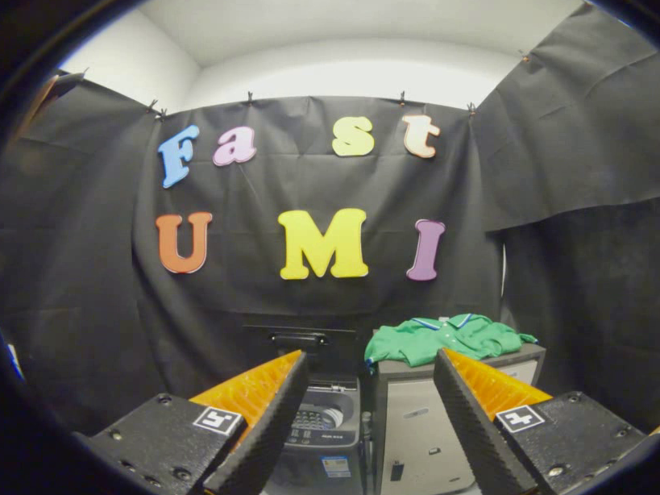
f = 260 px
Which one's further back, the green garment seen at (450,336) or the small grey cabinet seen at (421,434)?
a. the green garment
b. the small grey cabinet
a
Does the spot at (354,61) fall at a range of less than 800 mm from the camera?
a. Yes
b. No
b
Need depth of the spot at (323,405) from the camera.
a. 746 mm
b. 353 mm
a
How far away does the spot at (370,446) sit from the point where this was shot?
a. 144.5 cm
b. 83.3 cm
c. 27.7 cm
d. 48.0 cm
d
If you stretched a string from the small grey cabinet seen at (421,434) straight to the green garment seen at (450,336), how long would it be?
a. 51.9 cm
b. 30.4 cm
b
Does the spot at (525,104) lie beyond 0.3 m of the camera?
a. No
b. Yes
b
